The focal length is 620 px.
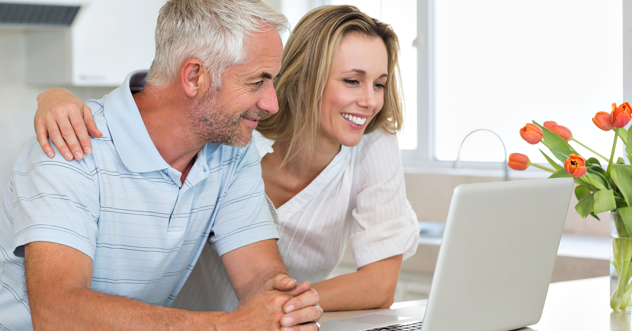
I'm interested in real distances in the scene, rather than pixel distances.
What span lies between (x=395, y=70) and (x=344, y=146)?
26 cm

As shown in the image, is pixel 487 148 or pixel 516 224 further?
pixel 487 148

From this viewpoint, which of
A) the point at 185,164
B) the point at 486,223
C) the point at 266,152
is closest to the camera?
the point at 486,223

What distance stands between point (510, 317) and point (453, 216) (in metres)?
0.30

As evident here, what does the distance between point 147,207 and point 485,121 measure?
2.38 m

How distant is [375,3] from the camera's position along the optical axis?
3.75 metres

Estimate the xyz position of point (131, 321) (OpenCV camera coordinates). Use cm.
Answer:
(-29, 25, 98)

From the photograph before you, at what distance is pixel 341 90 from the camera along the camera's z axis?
160 cm

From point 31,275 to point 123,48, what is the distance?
9.19ft

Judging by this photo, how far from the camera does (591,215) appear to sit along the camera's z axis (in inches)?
50.1

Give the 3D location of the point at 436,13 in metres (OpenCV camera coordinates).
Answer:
(0.67, -0.84, 3.43)

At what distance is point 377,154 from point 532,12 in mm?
1772

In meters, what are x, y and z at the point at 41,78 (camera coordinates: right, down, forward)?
(-1.57, -0.49, 3.54)

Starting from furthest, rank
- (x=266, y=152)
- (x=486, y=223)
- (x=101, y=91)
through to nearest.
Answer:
(x=101, y=91) > (x=266, y=152) > (x=486, y=223)

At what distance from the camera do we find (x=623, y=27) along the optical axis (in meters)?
2.68

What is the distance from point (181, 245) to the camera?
4.28 ft

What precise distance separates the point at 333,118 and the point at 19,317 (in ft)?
2.82

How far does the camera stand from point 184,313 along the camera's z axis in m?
1.01

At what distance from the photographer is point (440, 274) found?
920mm

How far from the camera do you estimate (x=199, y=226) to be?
1.33m

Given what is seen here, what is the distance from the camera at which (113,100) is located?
4.04ft

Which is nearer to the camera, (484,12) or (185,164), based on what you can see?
(185,164)

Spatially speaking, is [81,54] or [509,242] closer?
[509,242]
